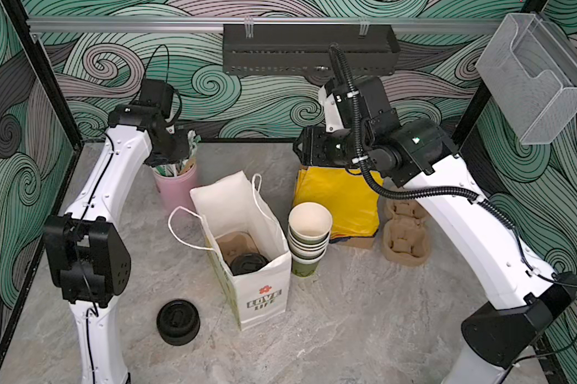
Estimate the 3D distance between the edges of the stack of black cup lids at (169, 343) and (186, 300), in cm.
9.1
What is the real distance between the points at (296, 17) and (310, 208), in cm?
47.1
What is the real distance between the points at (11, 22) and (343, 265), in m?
0.98
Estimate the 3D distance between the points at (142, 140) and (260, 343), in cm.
50.5
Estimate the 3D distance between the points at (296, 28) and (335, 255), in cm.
55.7
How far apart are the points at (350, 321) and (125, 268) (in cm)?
53.5
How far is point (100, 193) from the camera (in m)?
0.56
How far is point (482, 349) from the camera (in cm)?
49.8
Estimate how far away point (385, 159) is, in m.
0.49
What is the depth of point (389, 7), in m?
0.95
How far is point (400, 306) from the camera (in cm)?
90.2
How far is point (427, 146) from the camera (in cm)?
49.0
